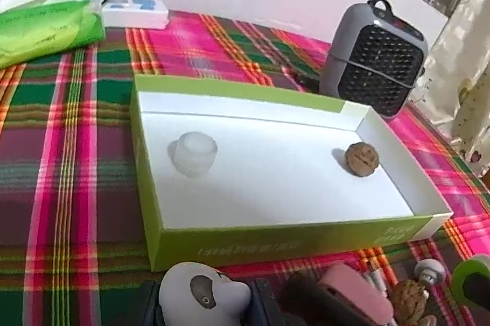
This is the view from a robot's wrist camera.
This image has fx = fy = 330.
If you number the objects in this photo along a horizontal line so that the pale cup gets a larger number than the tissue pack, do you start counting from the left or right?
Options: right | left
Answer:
left
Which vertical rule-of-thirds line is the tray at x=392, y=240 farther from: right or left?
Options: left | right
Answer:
left
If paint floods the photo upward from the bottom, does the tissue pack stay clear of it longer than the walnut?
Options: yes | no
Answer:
yes
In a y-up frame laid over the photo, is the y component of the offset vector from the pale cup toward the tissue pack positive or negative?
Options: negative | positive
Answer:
positive
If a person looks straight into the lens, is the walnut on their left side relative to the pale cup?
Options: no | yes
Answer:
yes
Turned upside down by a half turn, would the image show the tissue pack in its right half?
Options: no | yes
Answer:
yes
